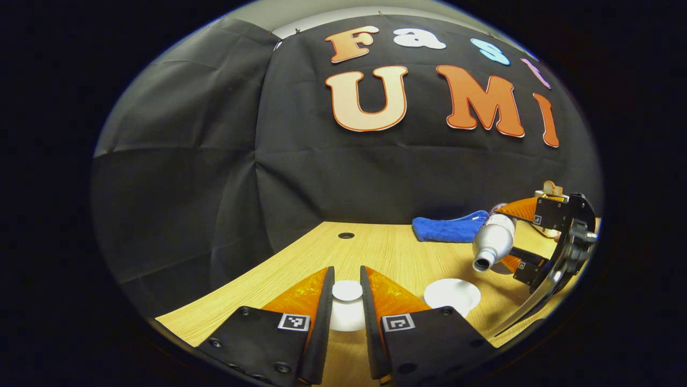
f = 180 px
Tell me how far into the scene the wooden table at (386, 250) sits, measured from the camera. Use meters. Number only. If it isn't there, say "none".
0.453
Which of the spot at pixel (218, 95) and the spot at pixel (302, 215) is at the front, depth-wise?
spot at pixel (218, 95)
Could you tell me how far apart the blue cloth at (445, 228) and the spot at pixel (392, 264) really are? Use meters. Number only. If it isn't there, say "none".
0.256
